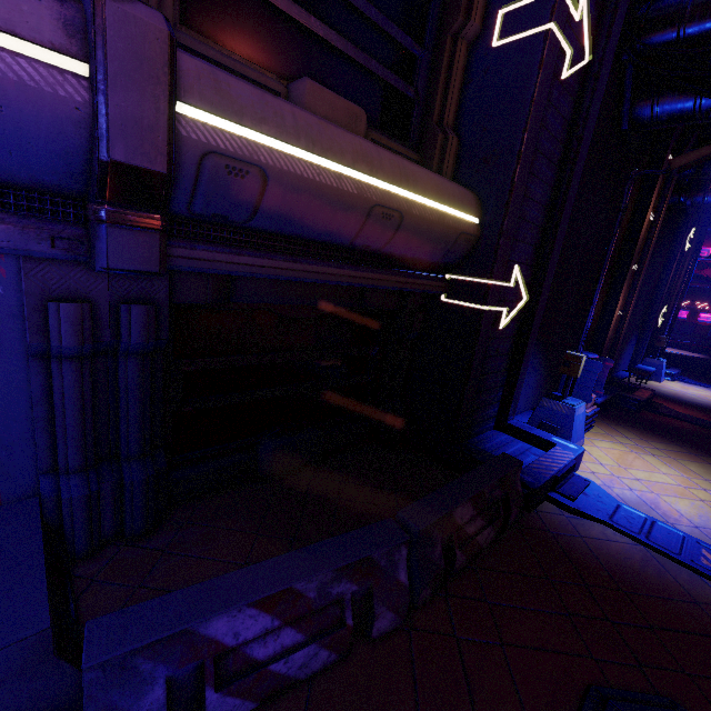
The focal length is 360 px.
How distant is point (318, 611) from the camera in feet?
9.59

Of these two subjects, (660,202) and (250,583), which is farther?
(660,202)

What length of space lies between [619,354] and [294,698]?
18.4m

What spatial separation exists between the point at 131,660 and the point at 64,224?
299cm

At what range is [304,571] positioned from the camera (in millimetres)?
2838

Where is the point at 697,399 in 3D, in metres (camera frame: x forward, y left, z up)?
(14.38, -13.82, -1.78)

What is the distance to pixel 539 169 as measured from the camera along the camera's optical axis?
611cm

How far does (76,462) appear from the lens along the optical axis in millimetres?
3510

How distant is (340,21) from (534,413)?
7.94 metres

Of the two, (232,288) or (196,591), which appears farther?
(232,288)

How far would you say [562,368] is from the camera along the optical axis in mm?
7812

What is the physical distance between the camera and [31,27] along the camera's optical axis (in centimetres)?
206

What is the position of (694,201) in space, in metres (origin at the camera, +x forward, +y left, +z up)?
(13.64, -13.02, 5.90)

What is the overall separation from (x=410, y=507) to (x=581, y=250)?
8.58m

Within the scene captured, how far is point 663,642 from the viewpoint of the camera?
12.0ft

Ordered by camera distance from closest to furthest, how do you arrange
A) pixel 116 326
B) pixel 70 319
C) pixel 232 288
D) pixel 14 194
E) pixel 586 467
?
pixel 14 194 < pixel 70 319 < pixel 116 326 < pixel 232 288 < pixel 586 467

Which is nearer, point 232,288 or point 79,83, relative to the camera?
point 79,83

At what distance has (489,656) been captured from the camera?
3.28 meters

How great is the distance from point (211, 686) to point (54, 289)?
3.27 m

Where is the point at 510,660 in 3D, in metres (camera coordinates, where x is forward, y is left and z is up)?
(3.27, -1.42, -2.80)

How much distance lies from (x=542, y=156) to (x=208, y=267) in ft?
19.3

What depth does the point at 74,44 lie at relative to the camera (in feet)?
7.16

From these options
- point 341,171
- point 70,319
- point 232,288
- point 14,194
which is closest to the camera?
point 14,194
